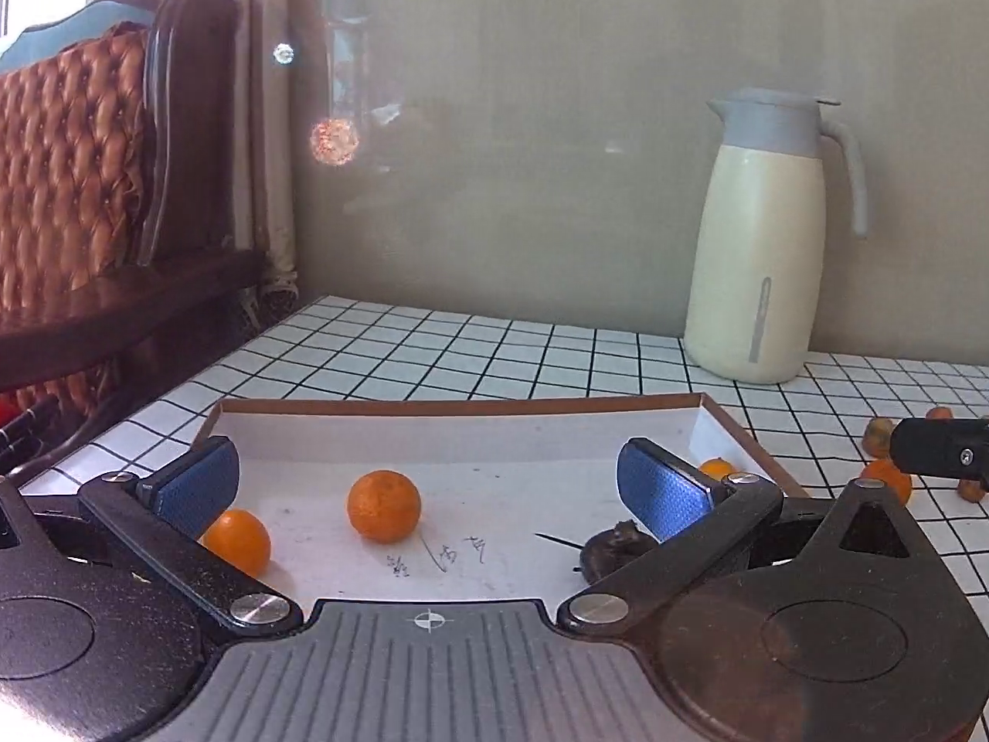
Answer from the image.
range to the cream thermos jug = 447mm
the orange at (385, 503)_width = 39mm
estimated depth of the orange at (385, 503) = 286mm
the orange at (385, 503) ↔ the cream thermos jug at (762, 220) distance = 397mm
